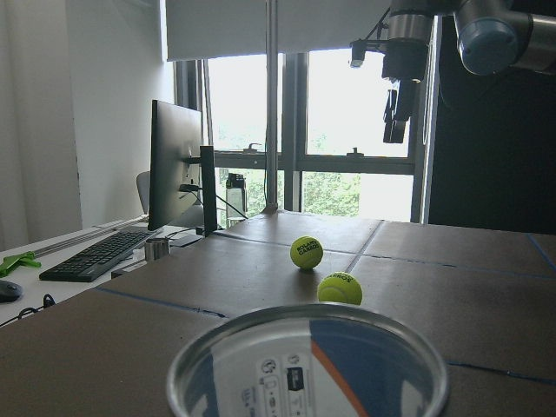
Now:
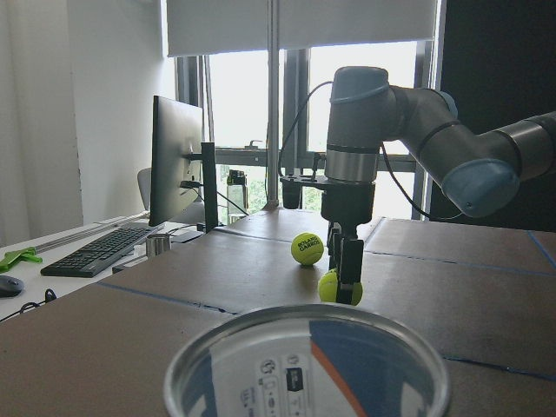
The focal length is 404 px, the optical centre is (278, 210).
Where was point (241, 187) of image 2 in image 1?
[240, 190]
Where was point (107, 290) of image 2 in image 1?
[105, 295]
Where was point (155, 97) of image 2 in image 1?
[154, 101]
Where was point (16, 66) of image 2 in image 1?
[15, 70]
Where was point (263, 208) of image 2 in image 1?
[262, 212]
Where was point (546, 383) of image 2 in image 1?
[546, 388]
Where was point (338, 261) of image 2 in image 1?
moved
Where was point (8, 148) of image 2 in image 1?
[7, 152]
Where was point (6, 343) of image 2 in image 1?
[4, 349]
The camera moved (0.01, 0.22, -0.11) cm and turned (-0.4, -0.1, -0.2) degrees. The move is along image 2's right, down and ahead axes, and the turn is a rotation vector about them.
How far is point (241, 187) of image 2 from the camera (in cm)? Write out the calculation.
Same point in image 1: (240, 190)
Lens distortion: small
Without the rotation = (240, 190) rotated by (0.4, 0.1, 0.2) degrees = (241, 187)
Disparity in x = 241 - 241 = 0 px, too small to triangulate
Depth ~ 138.1 cm
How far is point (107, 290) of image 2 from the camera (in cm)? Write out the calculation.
Same point in image 1: (105, 295)
Lens distortion: small
Without the rotation = (105, 295) rotated by (0.4, 0.1, 0.2) degrees = (106, 291)
Disparity in x = 106 - 107 = -1 px, too small to triangulate
Depth ~ 68.9 cm
